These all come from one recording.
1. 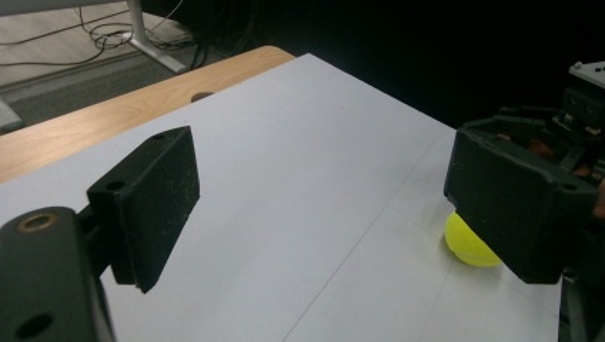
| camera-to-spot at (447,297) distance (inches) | 11.9 |
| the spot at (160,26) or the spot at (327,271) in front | spot at (327,271) |
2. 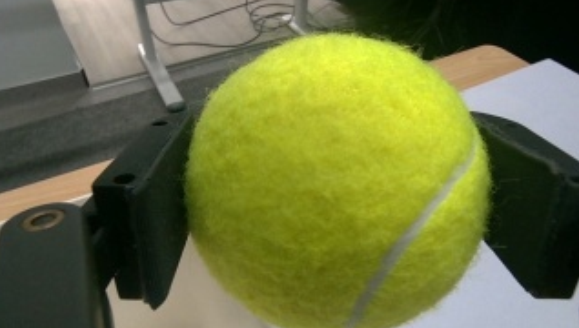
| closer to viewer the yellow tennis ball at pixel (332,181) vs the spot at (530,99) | yellow tennis ball at pixel (332,181) |
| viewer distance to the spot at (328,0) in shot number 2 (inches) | 89.7 |
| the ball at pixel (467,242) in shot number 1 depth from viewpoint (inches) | 12.0 |
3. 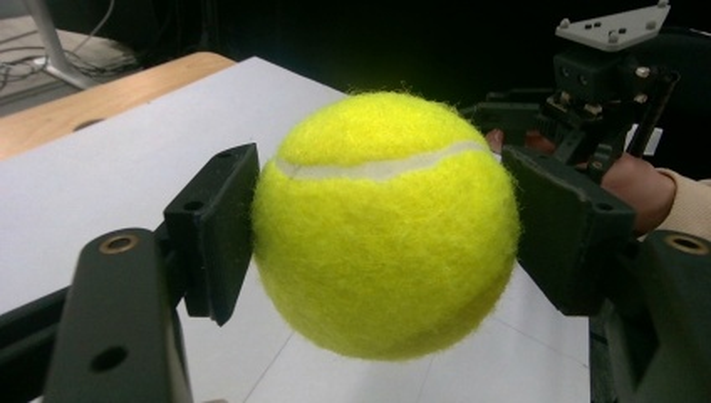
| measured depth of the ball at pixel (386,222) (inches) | 2.3 |
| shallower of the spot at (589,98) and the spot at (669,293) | spot at (669,293) |
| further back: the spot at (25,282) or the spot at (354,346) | spot at (25,282) |
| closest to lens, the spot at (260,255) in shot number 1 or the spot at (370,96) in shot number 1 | spot at (260,255) in shot number 1 |
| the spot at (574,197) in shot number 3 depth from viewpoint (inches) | 2.9 |
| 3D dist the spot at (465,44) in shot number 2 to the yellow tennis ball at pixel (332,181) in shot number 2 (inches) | 67.1 |
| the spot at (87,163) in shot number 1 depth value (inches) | 13.2 |
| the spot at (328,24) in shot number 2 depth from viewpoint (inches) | 83.7 |
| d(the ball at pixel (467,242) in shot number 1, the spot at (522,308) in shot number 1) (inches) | 3.6 |
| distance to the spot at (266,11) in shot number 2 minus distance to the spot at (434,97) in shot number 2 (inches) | 86.7 |
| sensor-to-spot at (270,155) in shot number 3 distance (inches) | 15.4 |
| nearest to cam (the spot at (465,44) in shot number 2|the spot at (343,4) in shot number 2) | spot at (465,44) in shot number 2 |
